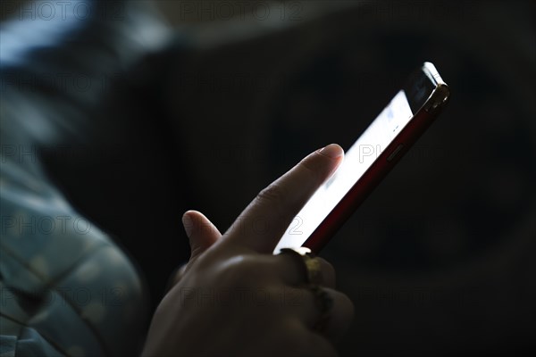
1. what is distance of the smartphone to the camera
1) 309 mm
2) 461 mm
2
